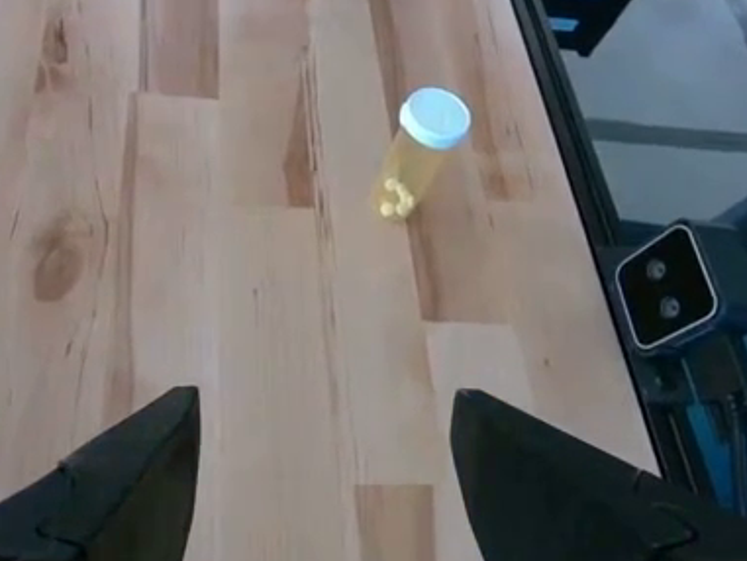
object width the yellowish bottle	2.3 centimeters
